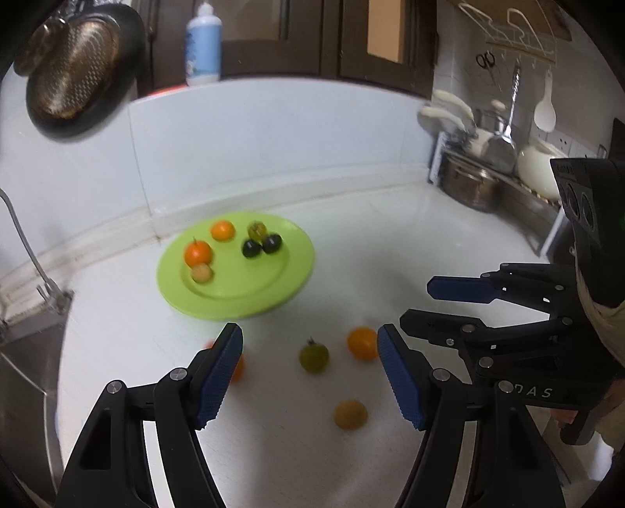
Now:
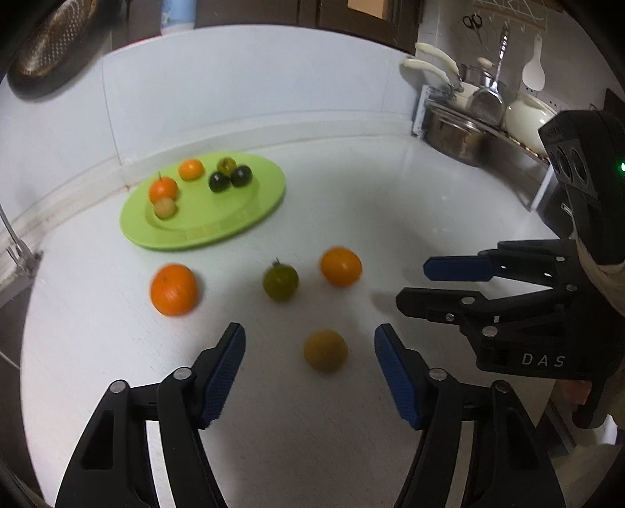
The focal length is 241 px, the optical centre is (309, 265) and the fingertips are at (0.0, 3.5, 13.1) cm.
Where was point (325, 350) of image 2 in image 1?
[350, 415]
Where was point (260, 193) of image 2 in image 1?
[291, 263]
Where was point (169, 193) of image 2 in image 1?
[205, 258]
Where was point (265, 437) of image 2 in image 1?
[301, 479]
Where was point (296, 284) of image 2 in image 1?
[327, 360]
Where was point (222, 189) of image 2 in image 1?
[254, 255]
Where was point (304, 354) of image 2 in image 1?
[333, 417]
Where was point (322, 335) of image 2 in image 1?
[348, 403]
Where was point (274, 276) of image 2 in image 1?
[309, 353]
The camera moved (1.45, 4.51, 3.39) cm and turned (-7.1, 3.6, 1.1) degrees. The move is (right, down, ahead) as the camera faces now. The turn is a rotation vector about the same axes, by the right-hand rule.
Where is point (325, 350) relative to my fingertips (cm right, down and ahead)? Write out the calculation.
Same point in image 1: (350, 415)
Lens distortion: too large to triangulate
Estimated depth ≈ 14.2 cm
Right of the camera ≈ 1.0 cm
Down from the camera ≈ 5.2 cm
From the fingertips = (right, down, depth) - fingertips = (1.0, 5.2, 14.2) - (0.0, 3.5, 13.1) = (1.0, 1.7, 1.1) cm
If I closed now, would that point be between the fingertips? no
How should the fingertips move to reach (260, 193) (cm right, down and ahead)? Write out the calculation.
Same point in image 1: (291, 263)
Lens distortion: too large to triangulate
Estimated depth ≈ 27.0 cm
Right of the camera ≈ -5.8 cm
Down from the camera ≈ -8.5 cm
From the fingertips = (right, down, depth) - fingertips = (-5.8, -8.5, 27.0) - (0.0, 3.5, 13.1) = (-5.8, -12.0, 13.9) cm
If I closed now, would that point be between the fingertips? no
